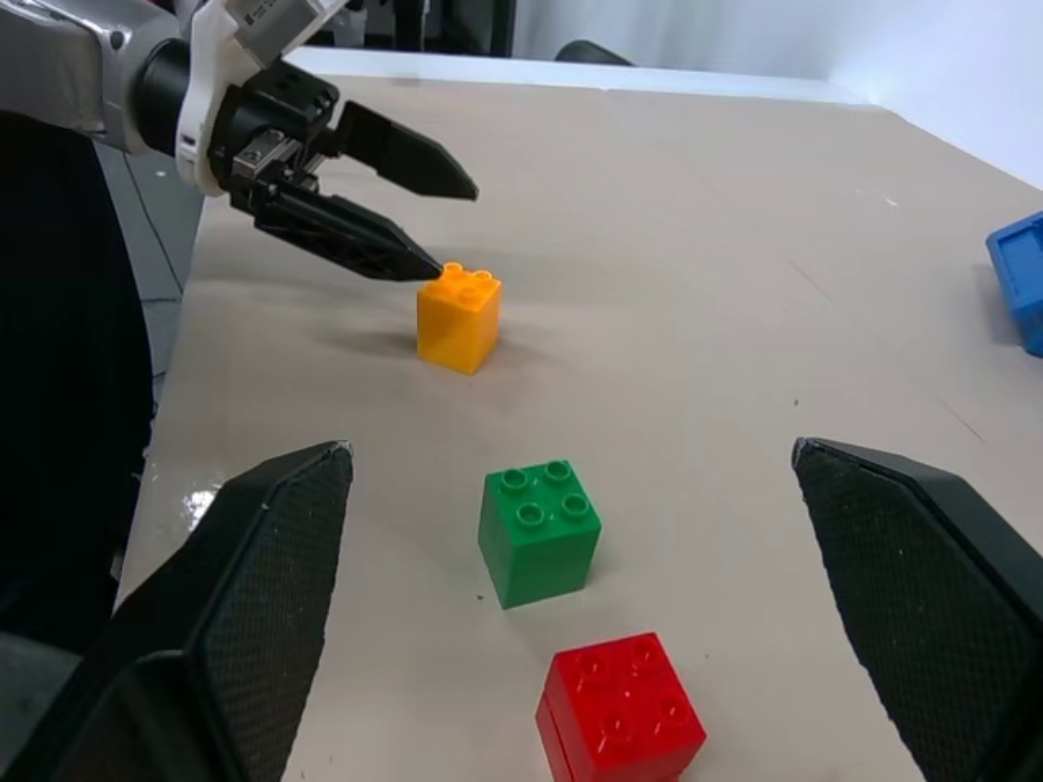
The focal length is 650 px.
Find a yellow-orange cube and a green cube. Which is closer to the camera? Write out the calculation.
Yellow-orange cube: pixel (458, 305), depth: about 27.7 cm
Green cube: pixel (541, 525), depth: about 19.6 cm
Compare the depths: 19.6 < 27.7
Answer: green cube
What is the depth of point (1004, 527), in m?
0.069
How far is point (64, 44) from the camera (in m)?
0.236
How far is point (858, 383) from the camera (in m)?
0.329
